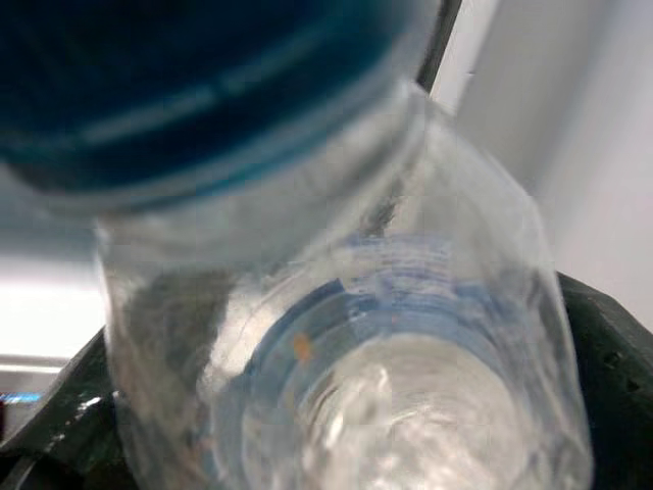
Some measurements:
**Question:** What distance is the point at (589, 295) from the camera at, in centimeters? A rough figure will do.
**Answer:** Estimated at 7 cm.

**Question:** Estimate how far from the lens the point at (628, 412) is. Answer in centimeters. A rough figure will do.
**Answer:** About 6 cm.

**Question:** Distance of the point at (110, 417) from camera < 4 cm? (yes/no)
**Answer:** no

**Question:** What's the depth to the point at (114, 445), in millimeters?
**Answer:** The depth is 64 mm.

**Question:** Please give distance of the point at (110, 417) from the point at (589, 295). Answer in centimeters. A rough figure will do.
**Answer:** Estimated: 8 cm.

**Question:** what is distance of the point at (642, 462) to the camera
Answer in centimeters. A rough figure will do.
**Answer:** I'd estimate 6 cm.

